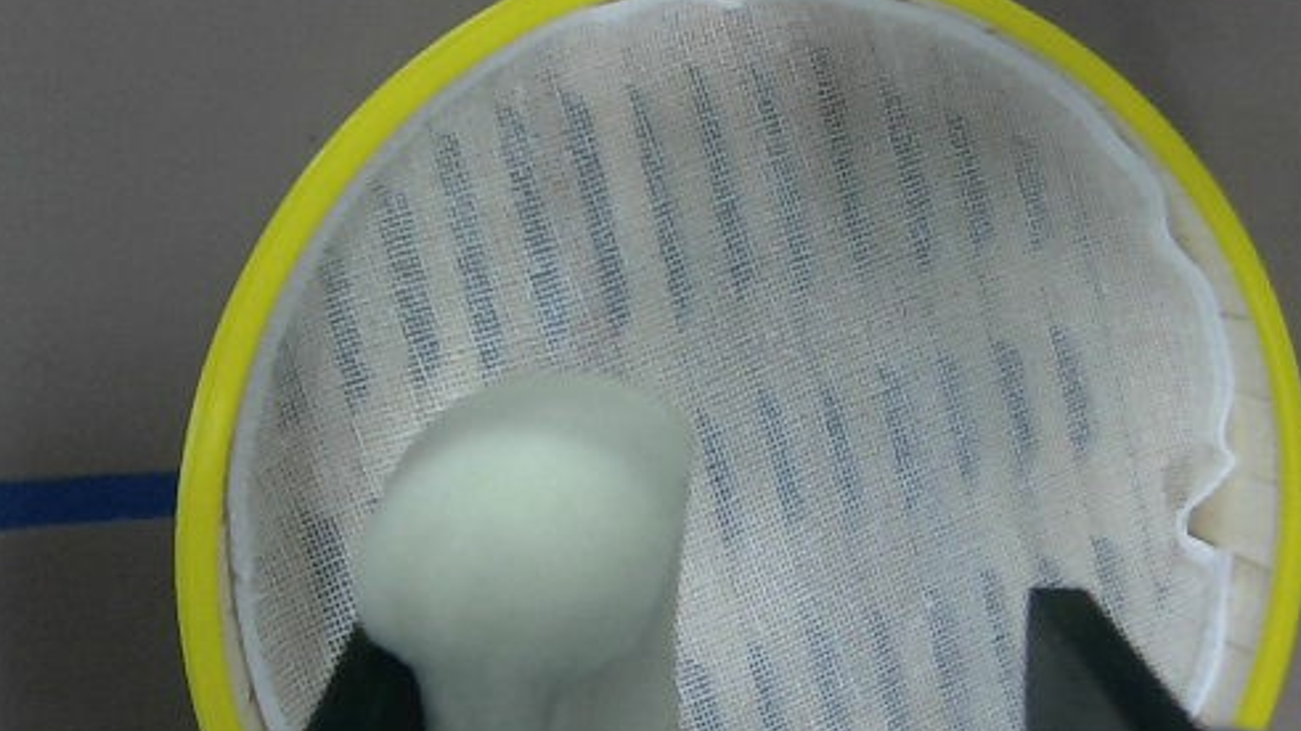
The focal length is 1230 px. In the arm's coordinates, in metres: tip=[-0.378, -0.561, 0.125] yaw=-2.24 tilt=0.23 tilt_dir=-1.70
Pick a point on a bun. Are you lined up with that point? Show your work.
Bun: pixel (536, 578)
Where the gripper would land: (688, 597)
Offset right in the image ≈ -0.023 m
Offset up in the image ≈ 0.008 m
Image right, in the arm's axes = (cos(yaw), sin(yaw)) = (cos(-2.24), sin(-2.24)) = (-0.620, -0.784)
Image up, in the arm's axes = (-sin(yaw), cos(yaw)) = (0.784, -0.620)
Move = offset right · image right + offset up · image up = -0.023 · (-0.620, -0.784) + 0.008 · (0.784, -0.620) = (0.021, 0.013) m
Goal = tip + move = (-0.378, -0.561) + (0.021, 0.013) = (-0.357, -0.548) m
Distance to move = √(0.021² + 0.013²) = 0.025 m
Lined up (within 0.02 m)? 0.025 ≥ 0.02, so no
